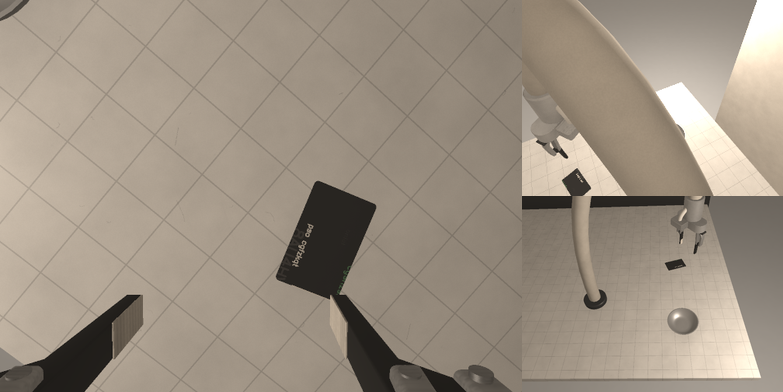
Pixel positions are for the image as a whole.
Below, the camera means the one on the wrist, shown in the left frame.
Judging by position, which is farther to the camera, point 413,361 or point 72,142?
point 413,361

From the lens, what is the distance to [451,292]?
0.878 ft

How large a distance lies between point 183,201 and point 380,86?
178 millimetres

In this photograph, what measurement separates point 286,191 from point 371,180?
68 mm

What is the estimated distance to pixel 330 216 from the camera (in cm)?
25.9

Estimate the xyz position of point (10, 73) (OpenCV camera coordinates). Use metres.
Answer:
(-0.186, -0.091, 0.244)

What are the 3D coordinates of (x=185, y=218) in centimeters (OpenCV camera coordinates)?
(-5.9, 1.7, 25.7)

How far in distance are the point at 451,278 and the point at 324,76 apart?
19.4 cm

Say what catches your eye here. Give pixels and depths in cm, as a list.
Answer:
- card [325,240]: 26.0 cm

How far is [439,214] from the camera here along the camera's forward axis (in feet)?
0.860

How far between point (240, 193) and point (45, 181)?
5.88 inches

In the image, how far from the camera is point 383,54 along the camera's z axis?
25.1cm

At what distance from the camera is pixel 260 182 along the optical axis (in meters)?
0.256

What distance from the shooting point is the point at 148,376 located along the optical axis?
0.266m

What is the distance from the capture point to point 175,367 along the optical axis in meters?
0.266

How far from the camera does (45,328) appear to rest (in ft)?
0.855
